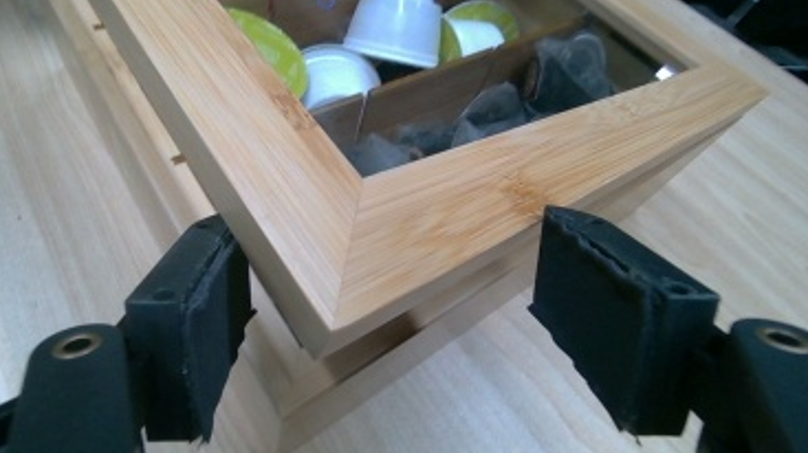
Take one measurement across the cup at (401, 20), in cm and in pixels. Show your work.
True span ≈ 3.9 cm
Edges: (355, 11), (439, 29)
Span in pixels = √((439 − 355)² + (29 − 11)²) = 86 px
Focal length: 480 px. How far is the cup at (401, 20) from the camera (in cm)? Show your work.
Distance from the camera = focal length × true span ÷ span in pixels = 480 × 3.9 ÷ 86 = 21.8 cm
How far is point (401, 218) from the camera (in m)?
0.087
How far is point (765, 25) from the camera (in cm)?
164.8
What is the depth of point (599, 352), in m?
0.077
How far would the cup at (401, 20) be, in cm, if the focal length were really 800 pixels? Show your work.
Distance from the camera = focal length × true span ÷ span in pixels = 800 × 3.9 ÷ 86 = 36.3 cm
